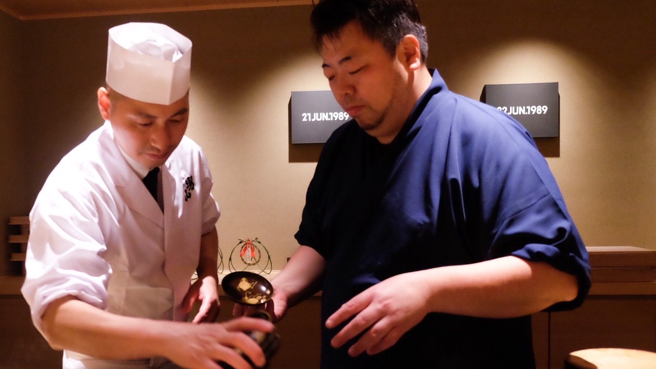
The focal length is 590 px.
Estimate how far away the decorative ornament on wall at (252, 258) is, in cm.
385.4
